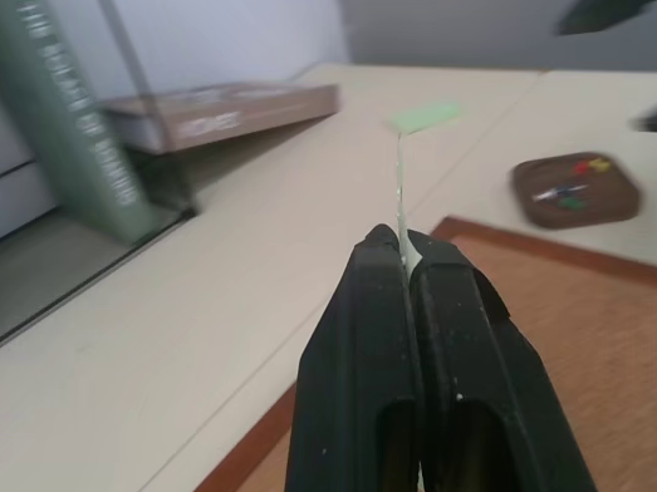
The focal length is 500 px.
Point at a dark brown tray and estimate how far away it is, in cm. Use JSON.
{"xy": [608, 203], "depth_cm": 37.8}
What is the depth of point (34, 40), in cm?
38.1
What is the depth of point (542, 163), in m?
0.444
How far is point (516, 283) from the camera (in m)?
0.326
